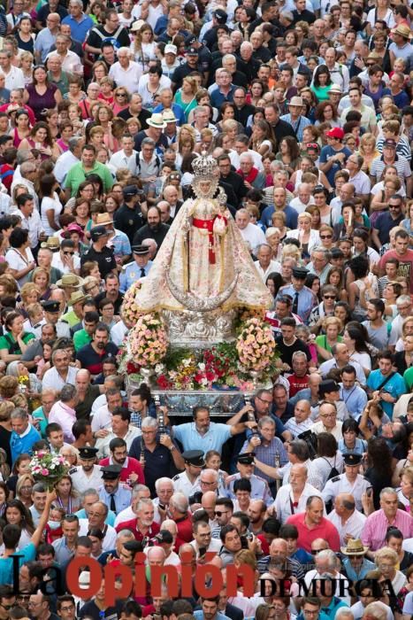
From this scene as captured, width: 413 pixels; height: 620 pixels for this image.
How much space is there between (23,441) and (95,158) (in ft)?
25.3

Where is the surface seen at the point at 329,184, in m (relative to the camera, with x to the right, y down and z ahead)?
(1.73, -1.76, 34.09)

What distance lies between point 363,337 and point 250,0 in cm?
1093

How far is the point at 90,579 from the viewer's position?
2344 centimetres

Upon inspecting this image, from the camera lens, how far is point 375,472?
2634 centimetres

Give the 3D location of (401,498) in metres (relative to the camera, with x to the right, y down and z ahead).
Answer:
(2.08, 2.00, 25.80)

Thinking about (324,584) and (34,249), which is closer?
(324,584)

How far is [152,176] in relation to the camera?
33.8 meters

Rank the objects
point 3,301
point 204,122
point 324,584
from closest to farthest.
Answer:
point 324,584 → point 3,301 → point 204,122

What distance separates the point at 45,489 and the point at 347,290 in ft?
23.1

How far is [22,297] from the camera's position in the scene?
29906 millimetres

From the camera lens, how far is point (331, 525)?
2512 cm

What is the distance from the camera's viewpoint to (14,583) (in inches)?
917

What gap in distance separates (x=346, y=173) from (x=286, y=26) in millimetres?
6262

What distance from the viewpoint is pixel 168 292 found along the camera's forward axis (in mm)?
28562

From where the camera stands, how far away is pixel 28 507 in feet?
82.6

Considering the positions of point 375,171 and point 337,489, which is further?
point 375,171

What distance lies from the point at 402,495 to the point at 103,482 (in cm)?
320

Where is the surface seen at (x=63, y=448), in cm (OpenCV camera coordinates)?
(-156, 151, 2633)

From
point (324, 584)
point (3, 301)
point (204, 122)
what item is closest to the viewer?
point (324, 584)

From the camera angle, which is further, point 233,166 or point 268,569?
point 233,166

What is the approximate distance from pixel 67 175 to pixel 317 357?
18.6ft

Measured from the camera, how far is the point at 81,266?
3086cm
